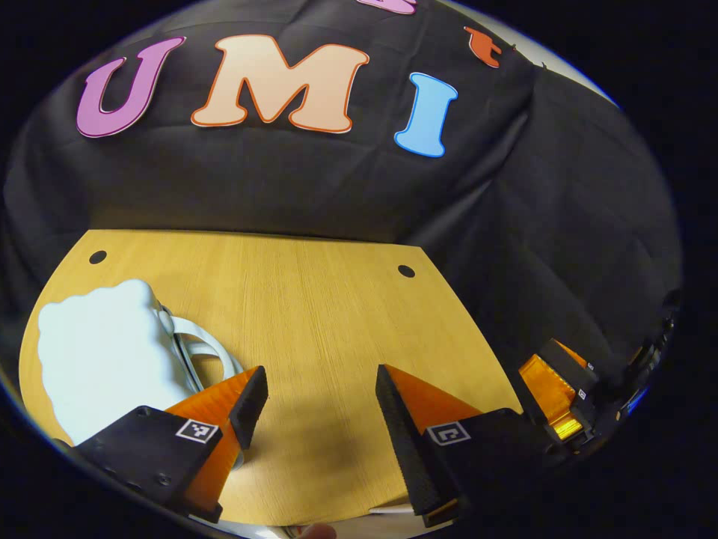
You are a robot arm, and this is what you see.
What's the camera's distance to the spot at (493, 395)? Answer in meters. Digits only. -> 0.425
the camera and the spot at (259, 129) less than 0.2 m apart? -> No
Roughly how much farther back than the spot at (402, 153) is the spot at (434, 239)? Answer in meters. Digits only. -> 0.291
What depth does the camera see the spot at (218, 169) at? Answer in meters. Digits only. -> 0.423
